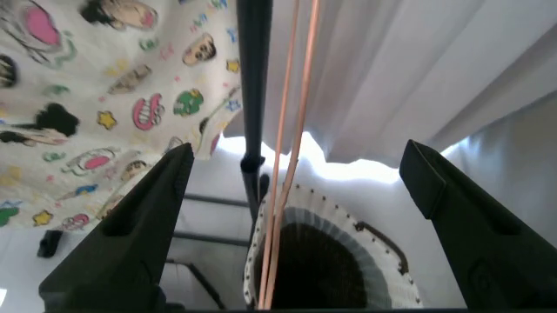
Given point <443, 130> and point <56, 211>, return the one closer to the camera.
point <56, 211>
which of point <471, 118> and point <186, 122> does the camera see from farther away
point <471, 118>
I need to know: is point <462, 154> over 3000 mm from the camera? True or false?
false
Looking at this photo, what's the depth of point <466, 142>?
about 1200 mm
